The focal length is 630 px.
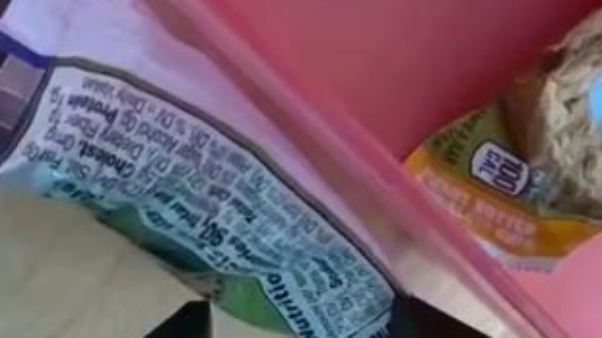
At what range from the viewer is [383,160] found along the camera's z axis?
0.428 ft

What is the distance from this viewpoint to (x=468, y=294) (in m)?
0.15

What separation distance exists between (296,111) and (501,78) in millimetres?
45

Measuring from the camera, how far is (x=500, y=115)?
128 mm

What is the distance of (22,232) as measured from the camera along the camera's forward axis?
0.11 m

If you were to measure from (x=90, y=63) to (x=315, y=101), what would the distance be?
45 millimetres

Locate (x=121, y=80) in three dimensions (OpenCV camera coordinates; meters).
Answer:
(-0.027, -0.013, 0.092)

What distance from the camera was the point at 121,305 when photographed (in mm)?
118

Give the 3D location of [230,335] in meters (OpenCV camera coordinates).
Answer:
(-0.015, 0.035, 0.129)

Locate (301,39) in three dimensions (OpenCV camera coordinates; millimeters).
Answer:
(0, -23, 117)

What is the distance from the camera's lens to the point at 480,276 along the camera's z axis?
150mm

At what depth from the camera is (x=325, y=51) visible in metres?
0.12

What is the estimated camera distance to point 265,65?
0.379 feet

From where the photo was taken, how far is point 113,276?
0.12 m

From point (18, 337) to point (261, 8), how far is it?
0.07 metres

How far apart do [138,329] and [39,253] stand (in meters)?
0.03
